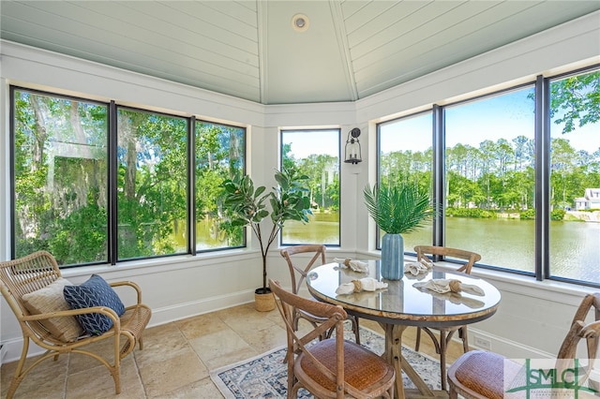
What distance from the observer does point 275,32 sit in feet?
10.5

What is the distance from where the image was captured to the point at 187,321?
3.22 meters

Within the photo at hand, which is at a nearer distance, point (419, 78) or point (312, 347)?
point (312, 347)

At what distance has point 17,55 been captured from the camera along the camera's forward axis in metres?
2.47

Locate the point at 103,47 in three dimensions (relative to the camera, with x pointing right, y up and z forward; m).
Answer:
(-1.98, 1.53, 2.75)

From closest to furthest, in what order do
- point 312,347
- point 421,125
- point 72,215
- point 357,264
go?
point 312,347 < point 357,264 < point 72,215 < point 421,125

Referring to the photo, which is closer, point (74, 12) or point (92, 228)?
point (74, 12)

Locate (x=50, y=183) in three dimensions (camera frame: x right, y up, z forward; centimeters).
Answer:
(-251, 16, 275)

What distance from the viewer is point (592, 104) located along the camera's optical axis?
2217mm

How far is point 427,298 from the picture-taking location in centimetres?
161

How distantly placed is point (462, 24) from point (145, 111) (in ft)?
11.5

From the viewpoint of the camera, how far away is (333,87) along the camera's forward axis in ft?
12.3

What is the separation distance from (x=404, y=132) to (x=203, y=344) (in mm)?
3393

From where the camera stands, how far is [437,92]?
119 inches

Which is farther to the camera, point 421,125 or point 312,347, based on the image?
point 421,125

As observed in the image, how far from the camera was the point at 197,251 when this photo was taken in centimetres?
364

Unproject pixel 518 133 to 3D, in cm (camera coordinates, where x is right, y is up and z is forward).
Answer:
(209, 63, 261)

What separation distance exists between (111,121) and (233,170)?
59.6 inches

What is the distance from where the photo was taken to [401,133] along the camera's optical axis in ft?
11.8

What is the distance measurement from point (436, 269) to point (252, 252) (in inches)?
95.3

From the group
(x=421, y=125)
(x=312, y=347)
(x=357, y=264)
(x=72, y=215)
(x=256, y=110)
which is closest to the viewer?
(x=312, y=347)

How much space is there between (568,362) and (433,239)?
2116mm

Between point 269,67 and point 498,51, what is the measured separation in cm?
249
